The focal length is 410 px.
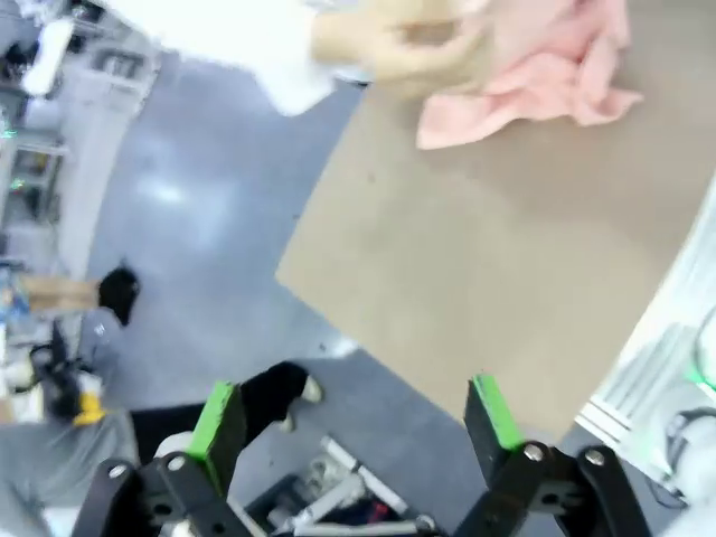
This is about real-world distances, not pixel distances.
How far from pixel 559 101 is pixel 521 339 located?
36.8 centimetres

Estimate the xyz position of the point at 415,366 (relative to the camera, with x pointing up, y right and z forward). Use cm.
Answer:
(-15.1, 9.7, 65.3)

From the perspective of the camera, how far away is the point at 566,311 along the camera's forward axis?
0.535m

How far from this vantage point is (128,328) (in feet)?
8.827

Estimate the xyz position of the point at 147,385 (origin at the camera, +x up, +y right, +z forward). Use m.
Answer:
(-0.791, -1.498, 2.563)

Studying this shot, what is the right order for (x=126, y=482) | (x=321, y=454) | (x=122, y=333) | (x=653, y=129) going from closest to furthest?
1. (x=126, y=482)
2. (x=653, y=129)
3. (x=321, y=454)
4. (x=122, y=333)

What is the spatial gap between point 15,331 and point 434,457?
3.250m

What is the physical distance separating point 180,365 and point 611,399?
236.8 centimetres

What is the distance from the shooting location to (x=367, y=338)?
0.697 meters

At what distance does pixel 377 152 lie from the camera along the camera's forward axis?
68.7 cm

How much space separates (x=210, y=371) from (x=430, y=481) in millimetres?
1366

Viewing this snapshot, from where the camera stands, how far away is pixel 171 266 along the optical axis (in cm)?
240.6

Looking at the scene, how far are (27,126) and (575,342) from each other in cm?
446.2

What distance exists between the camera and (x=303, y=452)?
1.875 m

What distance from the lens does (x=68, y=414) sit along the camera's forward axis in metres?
2.117

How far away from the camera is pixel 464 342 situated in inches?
24.10

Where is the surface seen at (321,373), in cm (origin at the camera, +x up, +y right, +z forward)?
(-44.9, -16.1, 181.3)

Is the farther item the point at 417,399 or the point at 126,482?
the point at 417,399

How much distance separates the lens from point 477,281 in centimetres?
60.3

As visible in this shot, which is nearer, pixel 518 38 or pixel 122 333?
pixel 518 38

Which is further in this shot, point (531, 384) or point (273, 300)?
point (273, 300)

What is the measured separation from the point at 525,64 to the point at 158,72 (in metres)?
3.044

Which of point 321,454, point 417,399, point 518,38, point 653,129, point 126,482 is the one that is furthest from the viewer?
point 321,454
